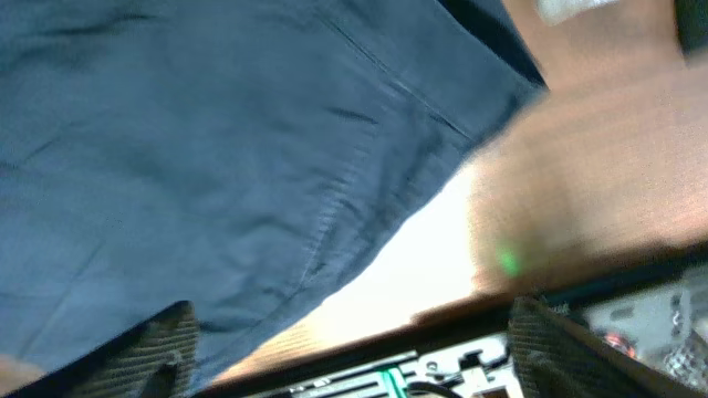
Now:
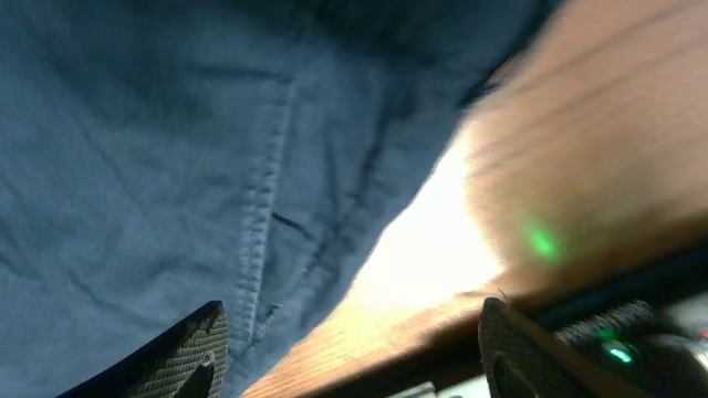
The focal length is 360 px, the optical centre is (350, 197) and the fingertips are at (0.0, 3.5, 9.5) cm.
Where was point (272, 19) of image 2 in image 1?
[373, 88]
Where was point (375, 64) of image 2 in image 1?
[422, 120]
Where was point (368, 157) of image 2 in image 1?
[408, 172]
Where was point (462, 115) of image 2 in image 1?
[464, 158]
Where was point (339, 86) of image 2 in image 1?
[400, 129]
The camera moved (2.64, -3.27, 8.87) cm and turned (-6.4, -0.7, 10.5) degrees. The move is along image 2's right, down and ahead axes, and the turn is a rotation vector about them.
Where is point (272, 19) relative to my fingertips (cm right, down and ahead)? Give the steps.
In image 1: (373, 88)
Lens distortion: small
With the camera's turn undone = (373, 88) rotated by (6.4, 0.7, -10.5) degrees = (354, 40)
Shift in x = 354 - 272 = 82 px
Pixels from centre = 354 - 350 = 4 px
Depth = (focal length × move right - pixels from centre × move ahead) / shift = (360 × 2.64 - 4 × 8.87) / 82 = (950.4 - 35.48) / 82 = 914.92 / 82 = 11.2 cm
Right of the camera = (x - centre x) × depth / focal length = (272 - 350) × 11.2 / 360 = -2.4 cm
Down from the camera = (y - centre y) × depth / focal length = (19 - 197) × 11.2 / 360 = -5.5 cm
Offset = (right, down, depth) - fingertips = (-2.4, -5.5, 11.2) - (0.0, 3.5, 9.5) = (-2.4, -9.0, 1.7) cm
Between the fingers? no
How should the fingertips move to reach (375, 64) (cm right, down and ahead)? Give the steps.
In image 1: (422, 120)
Lens distortion: small
With the camera's turn undone = (422, 120) rotated by (6.4, 0.7, -10.5) degrees = (409, 64)
Shift in x = 409 - 375 = 34 px
Pixels from centre = 409 - 350 = 59 px
Depth = (focal length × move right - pixels from centre × move ahead) / shift = (360 × 2.64 - 59 × 8.87) / 34 = (950.4 - 523.33) / 34 = 427.07 / 34 = 12.6 cm
Right of the camera = (x - centre x) × depth / focal length = (375 - 350) × 12.6 / 360 = 0.9 cm
Down from the camera = (y - centre y) × depth / focal length = (64 - 197) × 12.6 / 360 = -4.7 cm
Offset = (right, down, depth) - fingertips = (0.9, -4.7, 12.6) - (0.0, 3.5, 9.5) = (0.9, -8.2, 3.1) cm
Between the fingers? no
